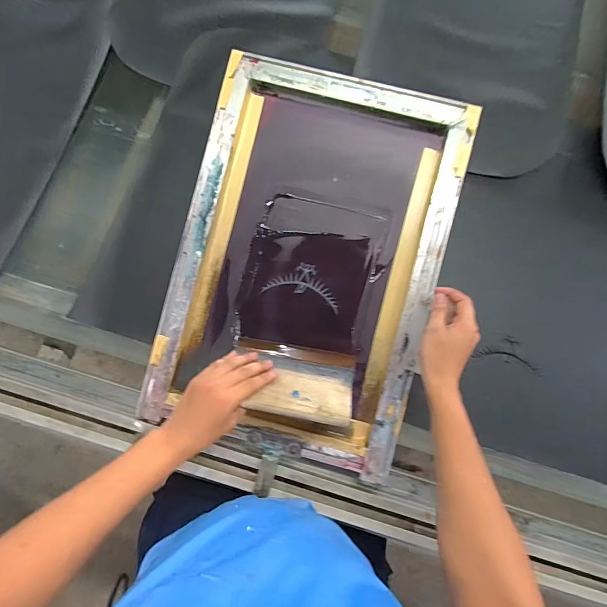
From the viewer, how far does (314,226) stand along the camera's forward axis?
596mm

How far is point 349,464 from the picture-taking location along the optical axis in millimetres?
557

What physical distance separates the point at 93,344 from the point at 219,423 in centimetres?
31.4

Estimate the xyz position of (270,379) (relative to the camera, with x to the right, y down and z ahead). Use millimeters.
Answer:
(-46, 106, 511)

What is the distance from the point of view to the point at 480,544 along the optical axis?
366 mm

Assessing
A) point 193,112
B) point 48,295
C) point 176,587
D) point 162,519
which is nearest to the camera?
point 176,587

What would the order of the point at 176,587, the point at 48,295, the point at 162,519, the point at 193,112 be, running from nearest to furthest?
the point at 176,587, the point at 162,519, the point at 48,295, the point at 193,112

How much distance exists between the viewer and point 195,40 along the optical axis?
714mm

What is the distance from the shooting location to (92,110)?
696mm

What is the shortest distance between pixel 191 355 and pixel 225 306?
9.7 centimetres

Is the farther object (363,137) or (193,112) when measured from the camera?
(193,112)

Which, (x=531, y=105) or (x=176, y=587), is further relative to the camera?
(x=531, y=105)

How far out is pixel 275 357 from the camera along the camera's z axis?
56.0 centimetres

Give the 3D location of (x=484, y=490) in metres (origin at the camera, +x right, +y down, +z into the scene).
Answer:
(0.194, 0.200, 0.393)

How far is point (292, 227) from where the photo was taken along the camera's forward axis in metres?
0.596

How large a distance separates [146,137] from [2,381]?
0.477m

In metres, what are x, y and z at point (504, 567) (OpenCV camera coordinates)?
(0.191, 0.250, 0.348)

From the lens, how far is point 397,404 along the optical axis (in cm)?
55.7

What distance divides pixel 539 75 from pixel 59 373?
102.7 cm

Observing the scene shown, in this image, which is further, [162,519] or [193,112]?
[193,112]

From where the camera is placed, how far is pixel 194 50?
705 millimetres

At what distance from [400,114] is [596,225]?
42.8cm

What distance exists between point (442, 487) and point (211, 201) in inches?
19.78
